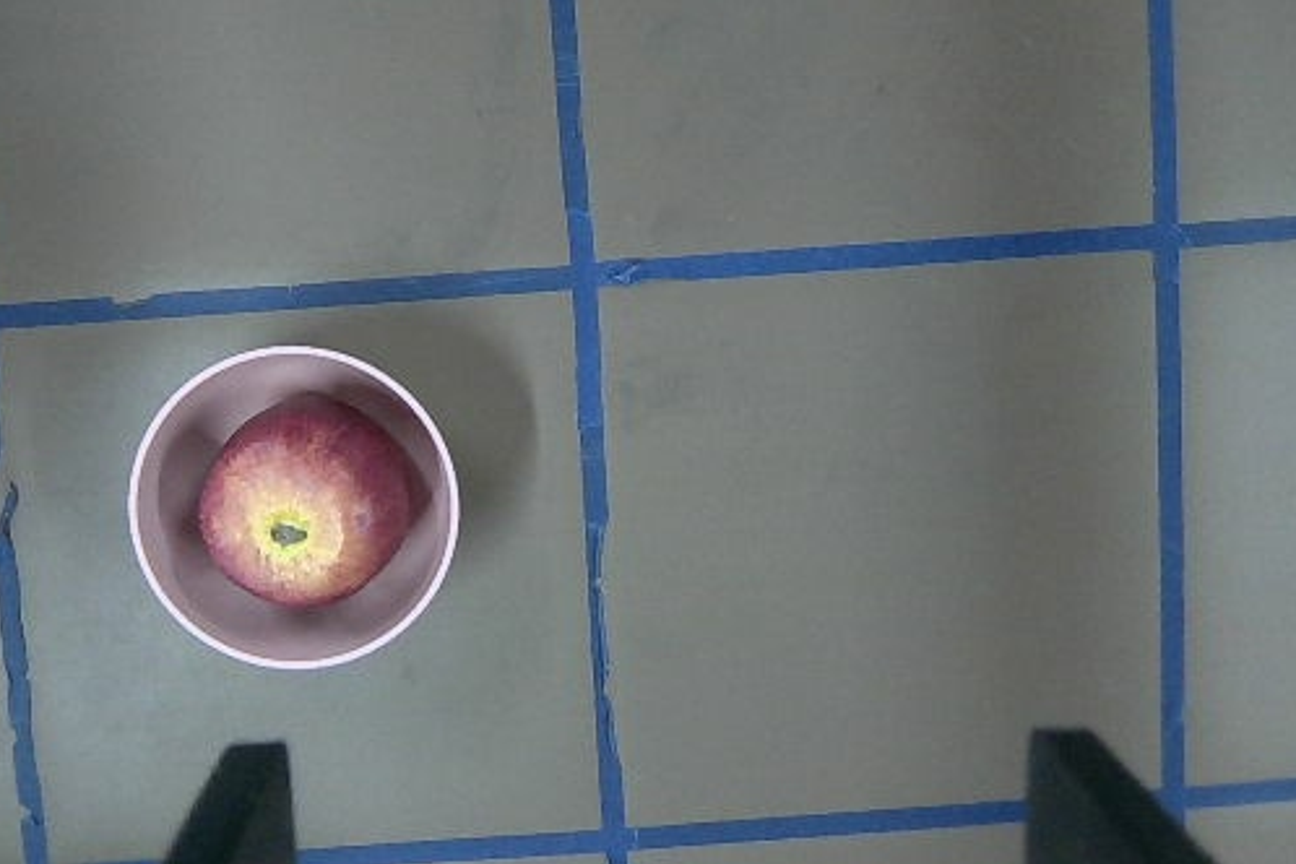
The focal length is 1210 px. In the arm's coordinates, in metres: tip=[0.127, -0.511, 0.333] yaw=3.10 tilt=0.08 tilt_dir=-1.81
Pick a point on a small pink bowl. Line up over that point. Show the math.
Small pink bowl: at (271, 636)
Spot straight below the gripper: (587, 449)
Gap right in the picture ≈ -0.124 m
Gap up in the picture ≈ -0.066 m
Picture right, in the arm's axes = (cos(yaw), sin(yaw)) = (cos(3.10), sin(3.10)) = (-0.999, 0.042)
Picture up, in the arm's axes = (-sin(yaw), cos(yaw)) = (-0.042, -0.999)
Move = gap right × picture right + gap up × picture up = -0.124 × (-0.999, 0.042) + (-0.066) × (-0.042, -0.999) = (0.127, 0.061) m
New position = tip + move = (0.127, -0.511) + (0.127, 0.061) = (0.254, -0.450) m
Distance to move = √(0.127² + 0.061²) = 0.141 m
Lined up before moving (within 0.02 m)? 0.141 ≥ 0.02, so no
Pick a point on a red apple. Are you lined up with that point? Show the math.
Red apple: at (305, 500)
Spot straight below the gripper: (587, 449)
Gap right in the picture ≈ -0.106 m
Gap up in the picture ≈ -0.011 m
Picture right, in the arm's axes = (cos(yaw), sin(yaw)) = (cos(3.10), sin(3.10)) = (-0.999, 0.042)
Picture up, in the arm's axes = (-sin(yaw), cos(yaw)) = (-0.042, -0.999)
Move = gap right × picture right + gap up × picture up = -0.106 × (-0.999, 0.042) + (-0.011) × (-0.042, -0.999) = (0.106, 0.007) m
New position = tip + move = (0.127, -0.511) + (0.106, 0.007) = (0.233, -0.504) m
Distance to move = √(0.106² + 0.007²) = 0.106 m
Lined up (within 0.02 m)? 0.106 ≥ 0.02, so no
